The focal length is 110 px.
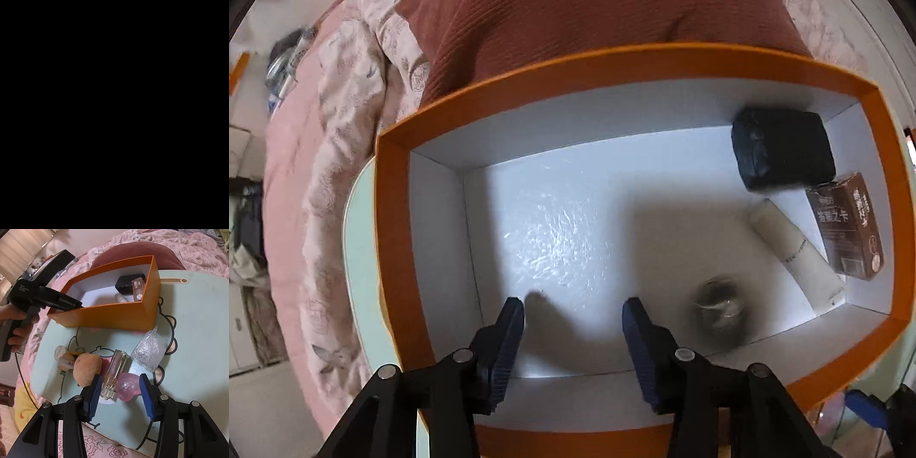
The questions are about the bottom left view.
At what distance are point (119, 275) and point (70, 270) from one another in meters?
1.193

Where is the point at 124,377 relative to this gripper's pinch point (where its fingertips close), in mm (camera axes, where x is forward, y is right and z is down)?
(9, 5, 1)

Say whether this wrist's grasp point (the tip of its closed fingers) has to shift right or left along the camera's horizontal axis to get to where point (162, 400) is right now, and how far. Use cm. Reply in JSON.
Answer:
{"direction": "right", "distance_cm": 2.8}

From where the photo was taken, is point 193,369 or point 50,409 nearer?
point 50,409

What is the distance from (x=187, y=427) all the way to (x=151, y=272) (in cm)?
17.8

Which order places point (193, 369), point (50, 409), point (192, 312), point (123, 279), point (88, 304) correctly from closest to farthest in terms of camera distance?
point (50, 409), point (193, 369), point (192, 312), point (123, 279), point (88, 304)

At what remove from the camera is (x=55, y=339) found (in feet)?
0.934

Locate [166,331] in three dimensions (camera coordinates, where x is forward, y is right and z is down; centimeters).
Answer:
(14.8, 7.7, -1.8)

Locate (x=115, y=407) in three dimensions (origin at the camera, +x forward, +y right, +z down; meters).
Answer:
(0.136, 0.000, 0.092)

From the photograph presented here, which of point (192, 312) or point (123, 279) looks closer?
point (192, 312)

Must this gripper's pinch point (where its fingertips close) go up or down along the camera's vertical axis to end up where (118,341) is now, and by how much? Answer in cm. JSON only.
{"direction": "up", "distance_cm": 4.5}

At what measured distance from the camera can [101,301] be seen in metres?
0.243

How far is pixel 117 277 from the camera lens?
0.220m

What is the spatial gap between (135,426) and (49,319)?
52.2 cm

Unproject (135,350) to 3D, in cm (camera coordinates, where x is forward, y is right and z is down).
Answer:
(12.7, 2.5, 0.8)

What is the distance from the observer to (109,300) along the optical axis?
0.232 m

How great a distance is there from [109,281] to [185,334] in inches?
8.24

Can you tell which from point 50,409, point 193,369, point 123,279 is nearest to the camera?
point 50,409

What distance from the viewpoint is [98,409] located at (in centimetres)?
14.6

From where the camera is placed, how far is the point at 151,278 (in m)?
0.125

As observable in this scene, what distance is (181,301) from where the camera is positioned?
0.508 ft

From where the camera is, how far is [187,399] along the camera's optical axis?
3.89 inches

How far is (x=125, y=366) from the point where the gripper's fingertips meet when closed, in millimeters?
31

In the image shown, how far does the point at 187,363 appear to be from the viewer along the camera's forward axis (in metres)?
0.117

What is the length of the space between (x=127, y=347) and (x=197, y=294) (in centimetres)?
16.8

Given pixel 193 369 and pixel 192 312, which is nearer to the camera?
pixel 193 369

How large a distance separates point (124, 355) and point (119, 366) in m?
0.016
